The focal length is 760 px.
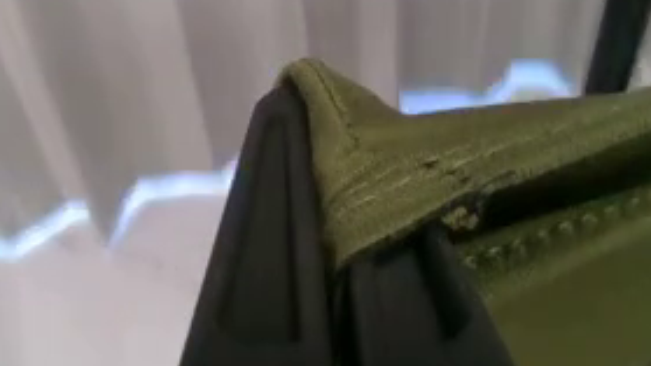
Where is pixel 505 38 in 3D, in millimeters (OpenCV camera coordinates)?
(356, -291, 1536)

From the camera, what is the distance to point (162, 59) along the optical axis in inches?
49.66

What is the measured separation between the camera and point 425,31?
1.443 metres

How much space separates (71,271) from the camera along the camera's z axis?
136.3 centimetres

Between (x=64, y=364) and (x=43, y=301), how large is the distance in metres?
0.139

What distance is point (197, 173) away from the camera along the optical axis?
58.00 inches

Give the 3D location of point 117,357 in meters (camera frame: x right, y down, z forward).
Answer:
(-0.342, 0.288, 1.241)

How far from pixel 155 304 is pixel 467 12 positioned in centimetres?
78.8

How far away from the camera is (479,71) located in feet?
5.134

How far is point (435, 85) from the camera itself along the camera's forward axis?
61.22 inches

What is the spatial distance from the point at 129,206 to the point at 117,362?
32.4 cm

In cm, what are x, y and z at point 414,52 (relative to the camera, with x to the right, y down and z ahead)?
(16.9, -25.3, 147.0)

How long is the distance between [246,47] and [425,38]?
0.359 meters

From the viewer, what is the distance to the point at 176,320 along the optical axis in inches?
50.48

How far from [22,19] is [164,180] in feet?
1.553

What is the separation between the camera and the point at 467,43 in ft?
4.918

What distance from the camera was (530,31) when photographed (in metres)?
1.560
